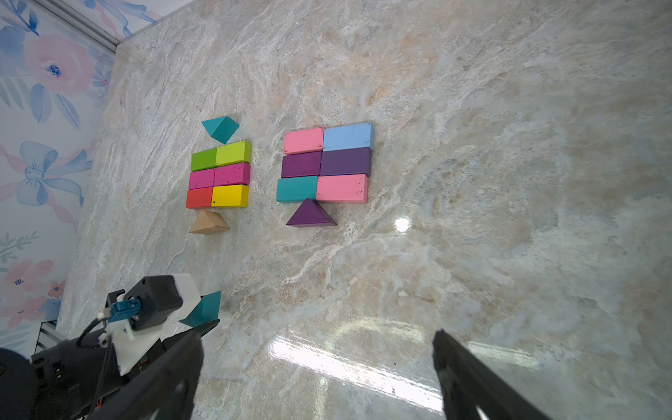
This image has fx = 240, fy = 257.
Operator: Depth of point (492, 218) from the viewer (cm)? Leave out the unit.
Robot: 22.6
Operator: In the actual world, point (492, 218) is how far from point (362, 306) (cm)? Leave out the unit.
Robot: 15.5
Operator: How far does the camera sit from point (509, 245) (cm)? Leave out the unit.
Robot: 21.7
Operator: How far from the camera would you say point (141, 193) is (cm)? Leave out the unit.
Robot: 48.4
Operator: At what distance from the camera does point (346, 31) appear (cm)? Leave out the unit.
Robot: 33.2
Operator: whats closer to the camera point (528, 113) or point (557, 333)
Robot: point (557, 333)
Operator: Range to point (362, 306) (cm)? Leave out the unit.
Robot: 26.4
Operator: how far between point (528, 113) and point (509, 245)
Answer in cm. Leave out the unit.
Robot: 12.1
